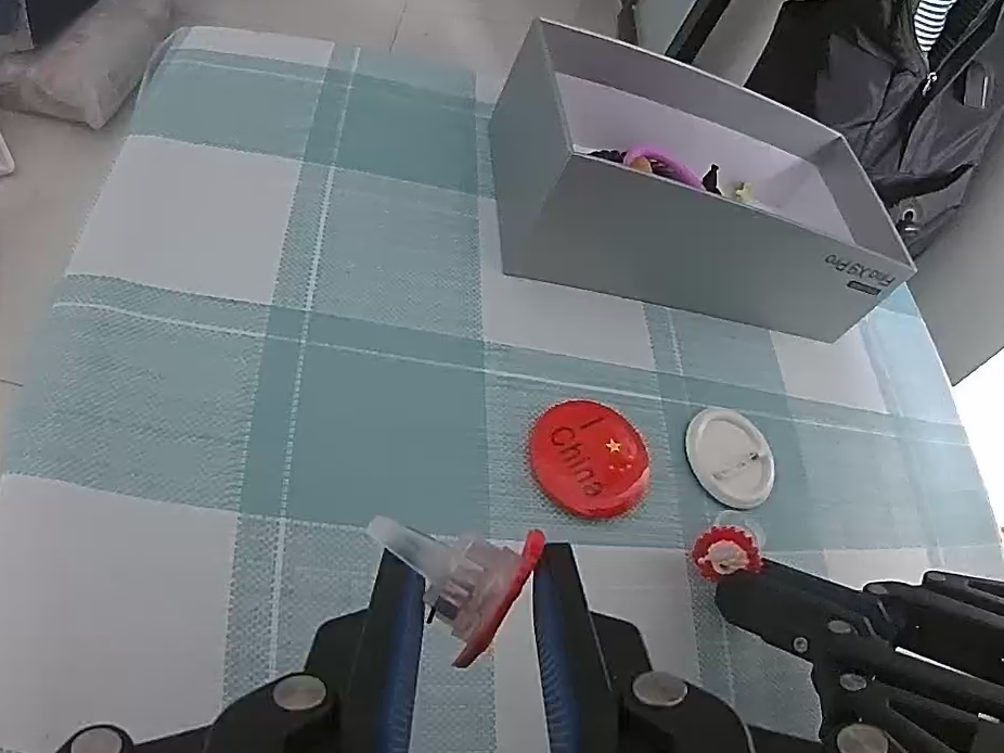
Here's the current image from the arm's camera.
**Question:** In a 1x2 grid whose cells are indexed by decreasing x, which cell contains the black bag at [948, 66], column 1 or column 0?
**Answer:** column 0

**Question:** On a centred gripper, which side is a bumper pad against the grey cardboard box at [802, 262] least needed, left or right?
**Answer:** left

